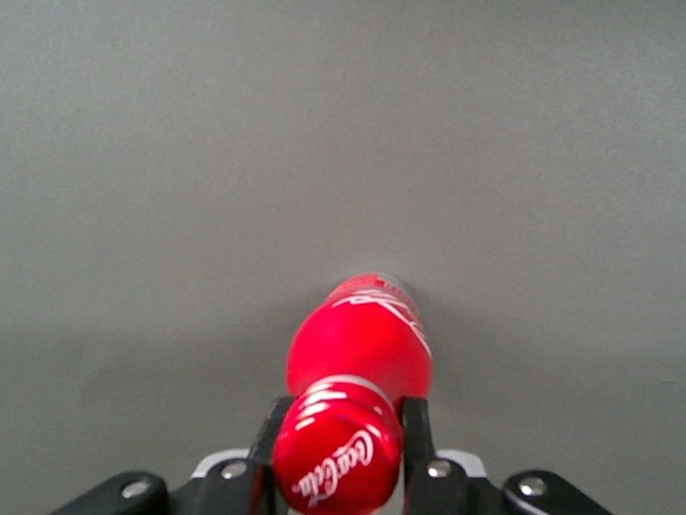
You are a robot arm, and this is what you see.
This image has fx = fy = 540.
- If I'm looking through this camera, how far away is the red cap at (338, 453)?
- 12.1 centimeters.
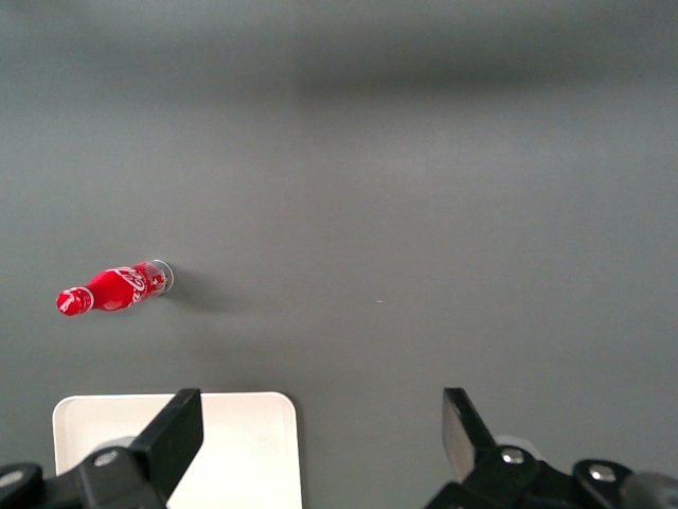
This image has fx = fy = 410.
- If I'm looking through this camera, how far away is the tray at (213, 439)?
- 62.6 centimeters.
